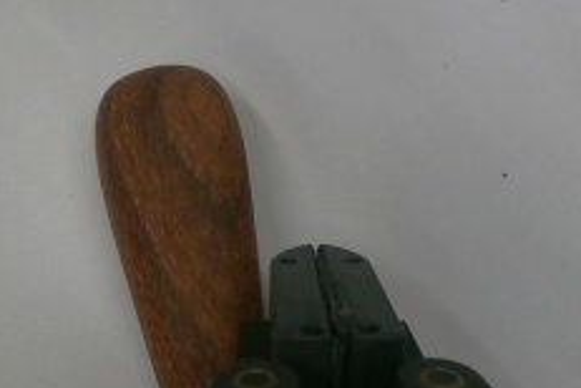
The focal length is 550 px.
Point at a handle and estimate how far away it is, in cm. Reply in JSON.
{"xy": [179, 228], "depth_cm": 9.2}
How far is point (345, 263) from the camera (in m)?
0.097
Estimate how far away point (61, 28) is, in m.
0.132
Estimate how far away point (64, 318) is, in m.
0.124
